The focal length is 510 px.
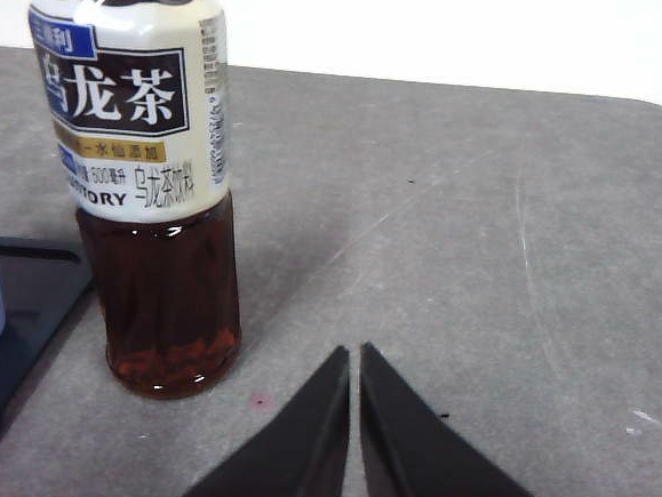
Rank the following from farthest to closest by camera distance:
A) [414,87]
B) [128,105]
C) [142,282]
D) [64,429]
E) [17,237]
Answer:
1. [414,87]
2. [17,237]
3. [64,429]
4. [142,282]
5. [128,105]

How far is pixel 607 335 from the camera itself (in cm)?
30.3

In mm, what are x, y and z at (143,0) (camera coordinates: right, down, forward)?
(-56, -75, 157)

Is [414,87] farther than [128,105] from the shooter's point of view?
Yes

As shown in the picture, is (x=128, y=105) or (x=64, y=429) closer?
(x=128, y=105)

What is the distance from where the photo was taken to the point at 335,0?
24.58 inches

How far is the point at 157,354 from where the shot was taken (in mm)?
232

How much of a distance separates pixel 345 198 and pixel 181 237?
0.227 m

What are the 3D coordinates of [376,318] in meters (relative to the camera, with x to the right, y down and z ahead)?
(0.027, 0.041, 0.303)

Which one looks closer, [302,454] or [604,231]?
[302,454]

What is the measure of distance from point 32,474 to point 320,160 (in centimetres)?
32.4

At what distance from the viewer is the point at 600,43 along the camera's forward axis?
629 mm

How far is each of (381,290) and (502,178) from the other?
0.680 ft

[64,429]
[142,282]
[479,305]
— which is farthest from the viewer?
[479,305]

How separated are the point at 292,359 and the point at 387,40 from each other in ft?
1.647

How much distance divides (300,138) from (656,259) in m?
0.320

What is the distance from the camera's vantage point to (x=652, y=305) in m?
0.329

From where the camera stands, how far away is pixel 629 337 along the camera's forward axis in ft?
0.993

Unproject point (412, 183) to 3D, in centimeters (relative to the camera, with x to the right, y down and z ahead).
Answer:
(7.1, -5.7, 44.4)

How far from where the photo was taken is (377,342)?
0.287 metres

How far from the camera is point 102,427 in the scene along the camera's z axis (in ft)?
0.767

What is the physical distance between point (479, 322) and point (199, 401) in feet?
0.536

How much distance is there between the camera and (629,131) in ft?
1.920
